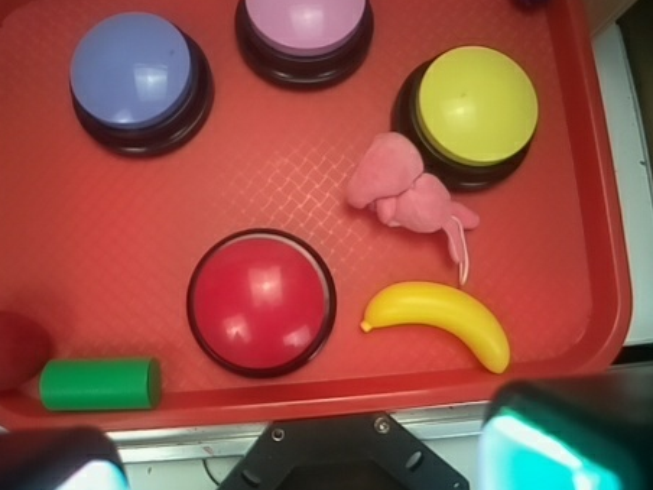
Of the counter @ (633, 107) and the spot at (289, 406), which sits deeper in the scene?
counter @ (633, 107)
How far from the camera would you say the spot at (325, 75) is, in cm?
29.3
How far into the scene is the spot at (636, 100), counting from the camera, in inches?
12.8
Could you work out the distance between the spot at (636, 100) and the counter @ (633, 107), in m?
0.006
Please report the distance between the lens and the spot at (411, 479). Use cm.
25.1
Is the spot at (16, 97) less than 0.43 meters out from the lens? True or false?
True.
